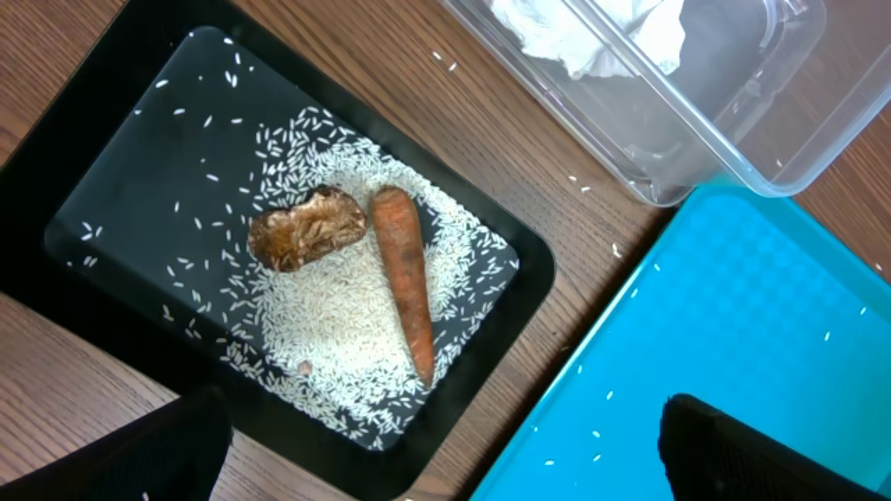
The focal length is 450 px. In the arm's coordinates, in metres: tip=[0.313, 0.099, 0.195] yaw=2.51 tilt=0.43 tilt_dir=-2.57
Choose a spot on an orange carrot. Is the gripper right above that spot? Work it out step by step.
Orange carrot: at (405, 284)
Where the gripper would land: (396, 291)
Offset right in the image ≈ 0.006 m
Offset up in the image ≈ 0.004 m
Image right, in the arm's axes = (cos(yaw), sin(yaw)) = (cos(2.51), sin(2.51)) = (-0.807, 0.590)
Image up, in the arm's axes = (-sin(yaw), cos(yaw)) = (-0.590, -0.807)
Move = offset right × image right + offset up × image up = 0.006 × (-0.807, 0.590) + 0.004 × (-0.590, -0.807) = (-0.007, 0.000) m
Target = tip + move = (0.313, 0.099) + (-0.007, 0.000) = (0.306, 0.099) m
Length of the move = √((-0.007)² + 0.000²) = 0.007 m
Lined up (within 0.02 m)? 0.007 < 0.02, so yes
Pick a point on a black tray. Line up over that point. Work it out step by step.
Black tray: at (127, 155)
Where the gripper would land: (396, 291)
Offset right in the image ≈ -0.156 m
Offset up in the image ≈ 0.078 m
Image right, in the arm's axes = (cos(yaw), sin(yaw)) = (cos(2.51), sin(2.51)) = (-0.807, 0.590)
Image up, in the arm's axes = (-sin(yaw), cos(yaw)) = (-0.590, -0.807)
Move = offset right × image right + offset up × image up = -0.156 × (-0.807, 0.590) + 0.078 × (-0.590, -0.807) = (0.080, -0.155) m
Target = tip + move = (0.313, 0.099) + (0.080, -0.155) = (0.393, -0.056) m
Length of the move = √(0.080² + (-0.155)²) = 0.174 m
Already lined up (within 0.02 m)? 0.174 ≥ 0.02, so no
